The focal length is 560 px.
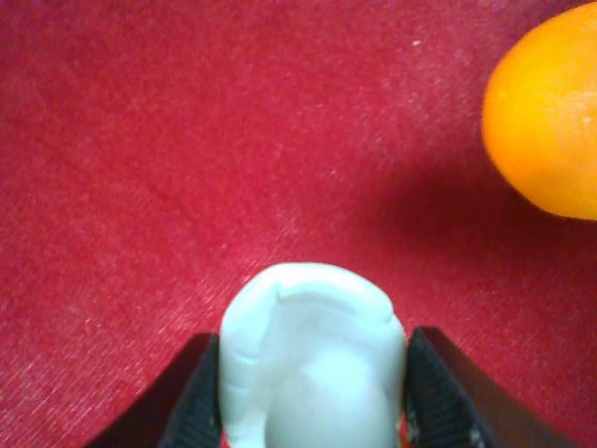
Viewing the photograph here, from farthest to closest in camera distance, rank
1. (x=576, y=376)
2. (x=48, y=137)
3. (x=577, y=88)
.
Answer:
1. (x=576, y=376)
2. (x=48, y=137)
3. (x=577, y=88)

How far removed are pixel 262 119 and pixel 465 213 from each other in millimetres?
91

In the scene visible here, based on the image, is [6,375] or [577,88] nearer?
[577,88]

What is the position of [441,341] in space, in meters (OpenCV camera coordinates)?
(0.029, 0.024, 0.118)

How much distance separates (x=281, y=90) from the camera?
0.730 ft

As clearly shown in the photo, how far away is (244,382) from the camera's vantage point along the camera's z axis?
10.8cm

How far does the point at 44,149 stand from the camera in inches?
8.72

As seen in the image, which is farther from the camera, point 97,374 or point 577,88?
point 97,374

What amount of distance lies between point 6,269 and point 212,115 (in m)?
0.102

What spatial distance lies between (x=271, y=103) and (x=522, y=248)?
0.120 metres

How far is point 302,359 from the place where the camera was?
105 mm

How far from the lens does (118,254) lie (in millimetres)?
227

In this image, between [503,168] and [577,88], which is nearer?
[577,88]

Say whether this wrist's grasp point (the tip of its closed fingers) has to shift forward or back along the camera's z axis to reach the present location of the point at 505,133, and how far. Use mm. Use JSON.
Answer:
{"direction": "forward", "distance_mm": 66}

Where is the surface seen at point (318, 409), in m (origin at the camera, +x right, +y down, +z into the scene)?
(0.003, 0.032, 0.099)

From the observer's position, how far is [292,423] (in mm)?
100

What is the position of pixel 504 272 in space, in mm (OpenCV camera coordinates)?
(84, 19, 239)

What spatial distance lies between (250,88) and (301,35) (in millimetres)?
29

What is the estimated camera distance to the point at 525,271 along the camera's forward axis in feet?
0.785

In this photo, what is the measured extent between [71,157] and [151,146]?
0.031m

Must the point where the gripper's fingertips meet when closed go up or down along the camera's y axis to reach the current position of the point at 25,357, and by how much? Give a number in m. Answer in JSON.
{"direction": "down", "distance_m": 0.022}

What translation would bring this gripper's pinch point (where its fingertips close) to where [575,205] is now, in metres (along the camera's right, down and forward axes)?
(0.084, -0.037, 0.060)

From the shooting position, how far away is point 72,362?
232 millimetres

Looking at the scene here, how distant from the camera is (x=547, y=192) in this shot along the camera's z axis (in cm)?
18.8

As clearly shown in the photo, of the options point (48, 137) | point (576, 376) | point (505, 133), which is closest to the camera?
point (505, 133)

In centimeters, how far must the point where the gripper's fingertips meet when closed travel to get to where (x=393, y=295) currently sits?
11.8
